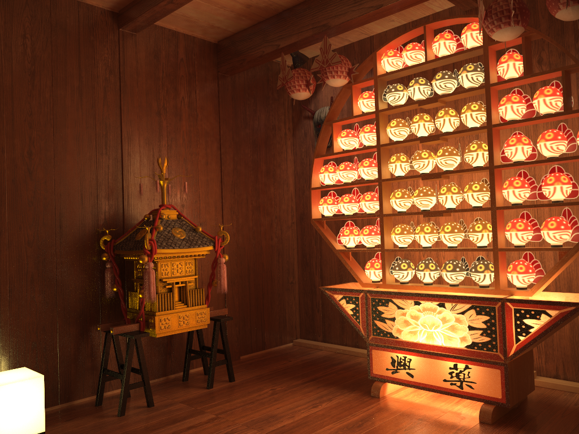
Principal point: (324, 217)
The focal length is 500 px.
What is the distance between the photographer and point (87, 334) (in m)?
3.13

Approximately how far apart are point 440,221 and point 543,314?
4.23 feet

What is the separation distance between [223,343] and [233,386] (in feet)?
0.92

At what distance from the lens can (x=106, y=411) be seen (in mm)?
2889

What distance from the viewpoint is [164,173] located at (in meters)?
3.22

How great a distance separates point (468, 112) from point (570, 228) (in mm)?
808

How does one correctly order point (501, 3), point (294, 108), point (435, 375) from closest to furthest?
point (501, 3) → point (435, 375) → point (294, 108)

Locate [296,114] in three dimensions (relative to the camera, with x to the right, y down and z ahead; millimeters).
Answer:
(-259, -933, 4546)

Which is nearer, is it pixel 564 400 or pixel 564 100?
pixel 564 100

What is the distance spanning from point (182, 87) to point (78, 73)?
752mm

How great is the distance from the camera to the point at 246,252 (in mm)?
4100

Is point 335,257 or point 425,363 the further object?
point 335,257

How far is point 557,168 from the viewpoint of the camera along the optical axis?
257 centimetres

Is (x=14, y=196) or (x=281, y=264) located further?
(x=281, y=264)

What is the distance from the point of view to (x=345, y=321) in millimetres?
4160

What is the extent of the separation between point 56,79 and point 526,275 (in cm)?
295

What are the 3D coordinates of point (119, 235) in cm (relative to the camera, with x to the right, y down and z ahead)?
(-136, 12, 331)

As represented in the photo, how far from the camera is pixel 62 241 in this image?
9.98ft

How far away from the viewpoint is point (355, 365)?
3.65 metres

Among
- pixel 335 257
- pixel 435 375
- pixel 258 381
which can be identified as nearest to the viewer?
pixel 435 375

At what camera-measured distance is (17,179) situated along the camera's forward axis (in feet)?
9.44

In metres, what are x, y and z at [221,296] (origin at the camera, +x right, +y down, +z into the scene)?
(-0.80, 0.62, 3.89)

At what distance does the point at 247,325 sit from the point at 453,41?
8.61 feet
